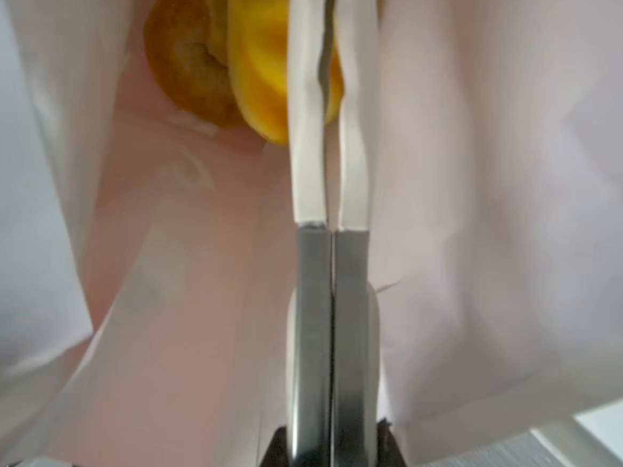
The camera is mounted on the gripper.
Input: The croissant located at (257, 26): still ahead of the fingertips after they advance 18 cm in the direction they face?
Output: no
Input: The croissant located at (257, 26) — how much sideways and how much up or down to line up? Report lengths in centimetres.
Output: left: 2.5 cm; up: 9.3 cm
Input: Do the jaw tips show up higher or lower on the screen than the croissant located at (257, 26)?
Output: lower
